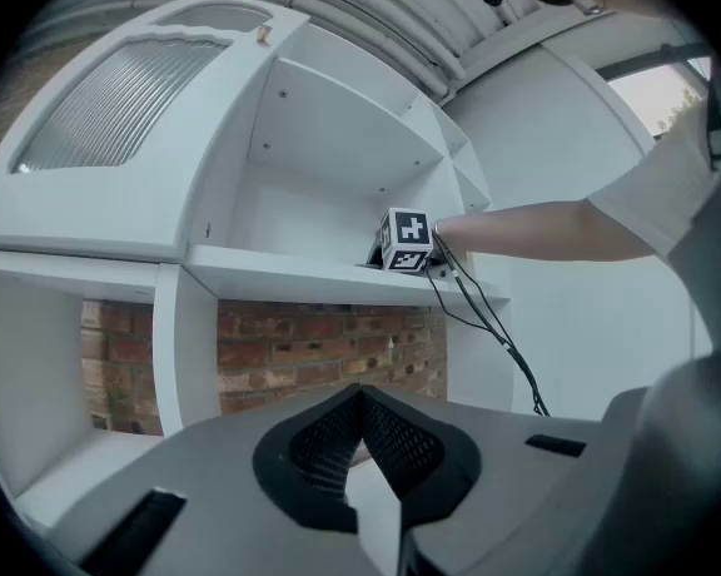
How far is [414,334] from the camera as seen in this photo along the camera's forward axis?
688 millimetres

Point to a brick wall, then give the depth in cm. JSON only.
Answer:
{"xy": [327, 356], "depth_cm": 48.1}

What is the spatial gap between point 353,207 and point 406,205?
0.14 m

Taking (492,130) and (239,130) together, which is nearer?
(239,130)

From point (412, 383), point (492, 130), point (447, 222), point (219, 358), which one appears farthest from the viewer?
point (492, 130)

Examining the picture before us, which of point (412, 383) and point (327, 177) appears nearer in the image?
point (327, 177)

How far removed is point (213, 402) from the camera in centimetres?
19.6

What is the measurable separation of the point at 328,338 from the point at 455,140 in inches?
33.70

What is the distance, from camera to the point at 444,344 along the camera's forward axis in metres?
0.80

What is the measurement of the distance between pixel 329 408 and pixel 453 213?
1.373ft

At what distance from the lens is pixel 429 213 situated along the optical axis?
41.3cm

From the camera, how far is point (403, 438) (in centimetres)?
6.6

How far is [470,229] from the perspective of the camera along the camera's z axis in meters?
0.26

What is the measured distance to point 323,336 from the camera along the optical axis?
0.48 metres

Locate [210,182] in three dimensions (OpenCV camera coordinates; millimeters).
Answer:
(-132, -93, 129)

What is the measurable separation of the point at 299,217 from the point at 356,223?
156 millimetres

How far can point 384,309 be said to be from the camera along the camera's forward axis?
2.024ft

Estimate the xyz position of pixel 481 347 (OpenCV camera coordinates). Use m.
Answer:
(0.406, 0.201, 0.556)
